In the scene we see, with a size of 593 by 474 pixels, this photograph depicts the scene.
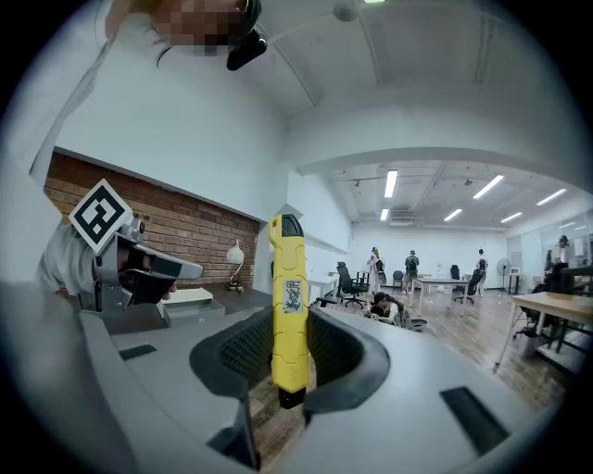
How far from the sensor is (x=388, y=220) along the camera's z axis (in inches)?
208.85

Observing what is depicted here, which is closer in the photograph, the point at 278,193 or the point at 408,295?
the point at 278,193

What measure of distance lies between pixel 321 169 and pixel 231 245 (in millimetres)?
1377

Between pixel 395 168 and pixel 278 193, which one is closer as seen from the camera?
pixel 278 193

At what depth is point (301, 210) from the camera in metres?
1.751

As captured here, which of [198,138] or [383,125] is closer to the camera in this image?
[198,138]

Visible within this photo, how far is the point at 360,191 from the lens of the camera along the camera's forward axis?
12.982 feet

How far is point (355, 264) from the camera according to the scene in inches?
216.84

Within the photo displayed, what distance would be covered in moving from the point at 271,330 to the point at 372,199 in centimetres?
528.0

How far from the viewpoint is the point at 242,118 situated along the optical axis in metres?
1.111

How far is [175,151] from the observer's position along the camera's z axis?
672mm

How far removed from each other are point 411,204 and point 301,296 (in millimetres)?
6141

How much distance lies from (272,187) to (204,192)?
0.838 meters

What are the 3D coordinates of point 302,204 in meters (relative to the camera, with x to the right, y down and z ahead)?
(0.118, -0.451, 1.765)

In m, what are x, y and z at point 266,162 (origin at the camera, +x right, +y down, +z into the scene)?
(-0.309, -0.881, 1.474)

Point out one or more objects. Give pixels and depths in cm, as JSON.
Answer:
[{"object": "knife", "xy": [286, 305], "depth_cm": 10.4}]

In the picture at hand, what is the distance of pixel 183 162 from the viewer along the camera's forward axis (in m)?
0.738

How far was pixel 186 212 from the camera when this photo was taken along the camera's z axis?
904 millimetres
